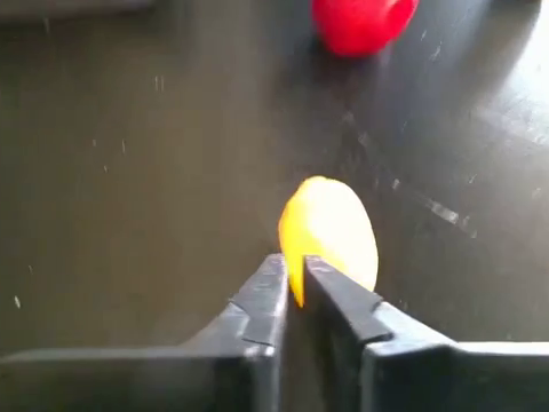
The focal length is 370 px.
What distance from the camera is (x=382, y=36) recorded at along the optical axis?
0.250 meters

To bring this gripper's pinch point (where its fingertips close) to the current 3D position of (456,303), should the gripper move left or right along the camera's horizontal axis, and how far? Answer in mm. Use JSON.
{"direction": "right", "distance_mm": 99}

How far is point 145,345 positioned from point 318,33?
0.807ft

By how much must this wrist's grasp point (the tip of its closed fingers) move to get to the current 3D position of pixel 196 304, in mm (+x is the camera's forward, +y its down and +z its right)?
(109, 39, -54)

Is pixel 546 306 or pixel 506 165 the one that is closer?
pixel 546 306

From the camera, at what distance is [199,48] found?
27.6 centimetres

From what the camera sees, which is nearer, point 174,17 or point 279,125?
point 279,125

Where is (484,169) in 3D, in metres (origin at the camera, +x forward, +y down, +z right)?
(0.248, -0.024, 0.138)

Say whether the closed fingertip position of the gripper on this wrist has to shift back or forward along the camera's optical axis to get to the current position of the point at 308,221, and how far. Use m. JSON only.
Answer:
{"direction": "forward", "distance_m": 0.079}

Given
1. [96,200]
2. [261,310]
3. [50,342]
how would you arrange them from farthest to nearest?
[96,200] → [50,342] → [261,310]

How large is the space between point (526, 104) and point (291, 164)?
0.565 feet

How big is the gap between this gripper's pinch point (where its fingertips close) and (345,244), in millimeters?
80

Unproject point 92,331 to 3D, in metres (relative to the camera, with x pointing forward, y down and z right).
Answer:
(0.213, 0.073, -0.107)

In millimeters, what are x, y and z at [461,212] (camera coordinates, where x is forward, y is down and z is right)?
(238, 4, 118)

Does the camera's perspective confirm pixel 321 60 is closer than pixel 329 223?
No

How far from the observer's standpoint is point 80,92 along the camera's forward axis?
26.4cm

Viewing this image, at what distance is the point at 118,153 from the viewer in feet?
0.815

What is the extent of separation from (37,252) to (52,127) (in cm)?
8.8

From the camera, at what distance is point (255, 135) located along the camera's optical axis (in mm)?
254

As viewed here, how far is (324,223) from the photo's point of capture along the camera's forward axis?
7.33 inches

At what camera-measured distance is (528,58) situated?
276mm

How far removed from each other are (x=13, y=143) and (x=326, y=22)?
0.229 metres

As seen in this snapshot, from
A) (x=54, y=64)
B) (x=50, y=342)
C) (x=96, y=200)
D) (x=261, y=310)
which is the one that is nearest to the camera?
(x=261, y=310)

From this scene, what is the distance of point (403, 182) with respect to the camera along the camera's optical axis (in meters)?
0.244

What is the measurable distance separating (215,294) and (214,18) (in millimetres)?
208

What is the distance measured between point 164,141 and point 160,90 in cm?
4.1

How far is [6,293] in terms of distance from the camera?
0.718ft
